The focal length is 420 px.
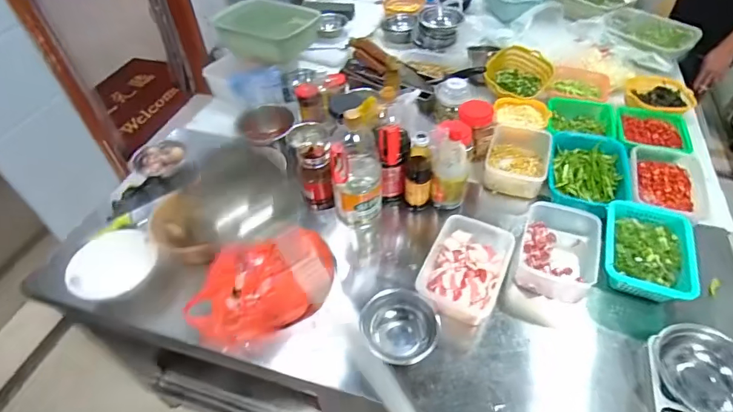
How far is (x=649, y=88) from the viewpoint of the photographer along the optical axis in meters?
1.240

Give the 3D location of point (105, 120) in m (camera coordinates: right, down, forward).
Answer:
(-1.225, -0.399, 1.991)

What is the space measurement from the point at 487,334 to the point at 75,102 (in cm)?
180.4

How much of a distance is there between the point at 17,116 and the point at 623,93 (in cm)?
207.4

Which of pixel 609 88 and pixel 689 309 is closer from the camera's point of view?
pixel 689 309

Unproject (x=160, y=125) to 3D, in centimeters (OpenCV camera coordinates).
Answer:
(-120.1, -47.2, 247.9)

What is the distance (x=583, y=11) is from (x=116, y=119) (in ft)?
7.831

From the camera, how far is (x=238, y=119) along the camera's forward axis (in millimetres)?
1171

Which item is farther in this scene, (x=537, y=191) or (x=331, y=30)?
(x=331, y=30)

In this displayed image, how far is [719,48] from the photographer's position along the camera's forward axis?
147.0 centimetres

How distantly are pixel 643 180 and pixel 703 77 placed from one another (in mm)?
812

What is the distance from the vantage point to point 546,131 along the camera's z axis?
3.566 ft

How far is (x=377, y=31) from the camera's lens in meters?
1.589

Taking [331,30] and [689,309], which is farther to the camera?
[331,30]

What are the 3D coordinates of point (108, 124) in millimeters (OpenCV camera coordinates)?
(-1237, -391, 2038)

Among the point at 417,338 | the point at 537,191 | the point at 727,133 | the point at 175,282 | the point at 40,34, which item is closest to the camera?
the point at 417,338

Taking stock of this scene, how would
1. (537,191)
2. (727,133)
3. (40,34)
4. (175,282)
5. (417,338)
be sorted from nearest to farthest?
(417,338) → (175,282) → (537,191) → (40,34) → (727,133)

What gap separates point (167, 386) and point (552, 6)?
1.665m

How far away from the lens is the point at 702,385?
714 mm

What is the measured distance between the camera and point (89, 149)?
1.844m

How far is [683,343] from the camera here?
2.334 feet

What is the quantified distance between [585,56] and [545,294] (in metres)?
0.849

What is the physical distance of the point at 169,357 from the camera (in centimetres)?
127.3
